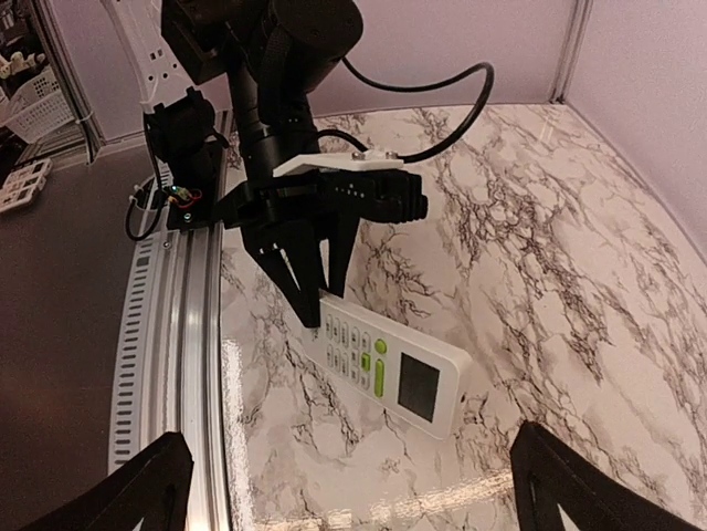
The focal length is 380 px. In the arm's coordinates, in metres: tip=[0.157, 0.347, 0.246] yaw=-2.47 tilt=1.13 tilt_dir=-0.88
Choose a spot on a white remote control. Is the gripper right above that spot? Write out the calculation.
White remote control: pixel (405, 370)
Going straight down, the gripper lands at: (357, 499)
Error right in the picture ≈ 0.028 m
Error up in the picture ≈ 0.061 m
Picture right, in the arm's axes = (cos(yaw), sin(yaw)) = (cos(-2.47), sin(-2.47)) = (-0.783, -0.622)
Picture up, in the arm's axes = (-sin(yaw), cos(yaw)) = (0.622, -0.783)
Move = error right × picture right + error up × picture up = 0.028 × (-0.783, -0.622) + 0.061 × (0.622, -0.783) = (0.016, -0.065) m
Target = tip + move = (0.157, 0.347) + (0.016, -0.065) = (0.173, 0.282) m
Length of the move = √(0.016² + (-0.065)²) = 0.067 m
Lined up (within 0.02 m)? 0.067 ≥ 0.02, so no
